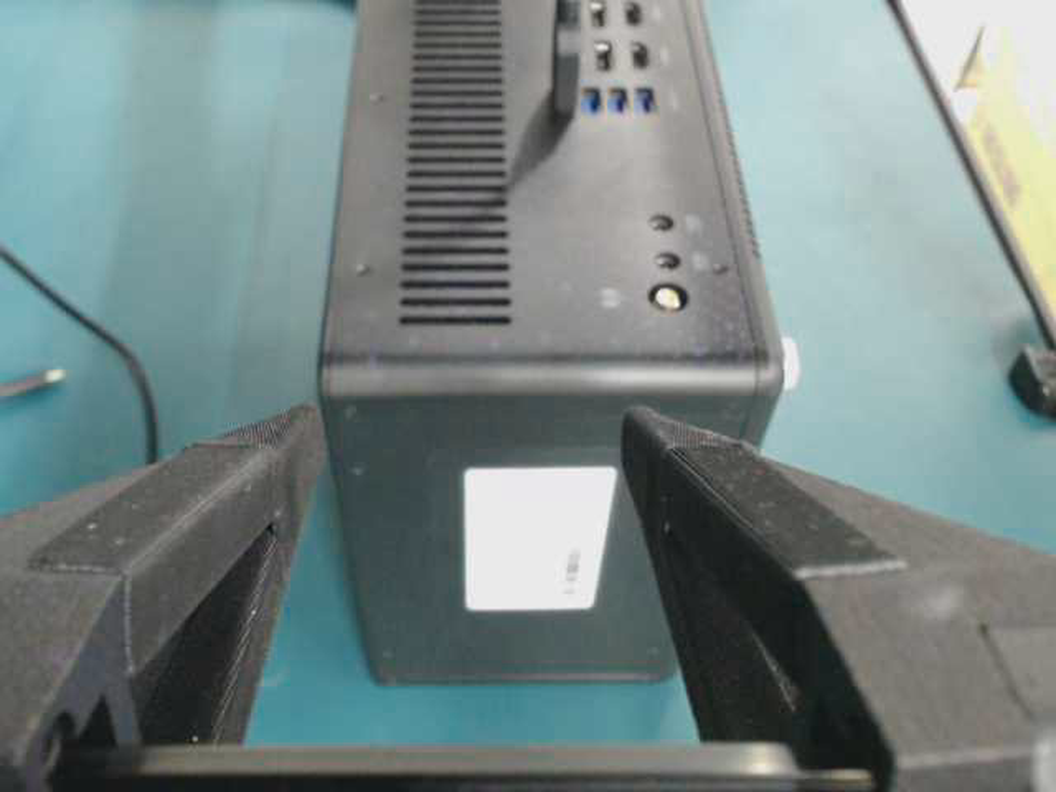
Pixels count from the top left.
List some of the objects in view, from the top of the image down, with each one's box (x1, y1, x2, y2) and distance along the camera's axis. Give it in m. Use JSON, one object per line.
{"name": "black computer case", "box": [320, 0, 782, 681], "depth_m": 0.284}
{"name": "black cable", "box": [0, 244, 158, 464], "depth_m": 0.500}

